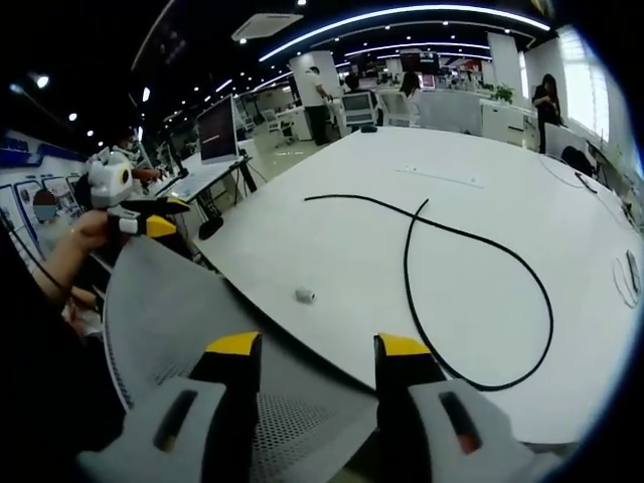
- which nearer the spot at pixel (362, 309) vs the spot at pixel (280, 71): the spot at pixel (362, 309)
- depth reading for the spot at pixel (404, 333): 0.9 feet
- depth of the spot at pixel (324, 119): 11.9 feet
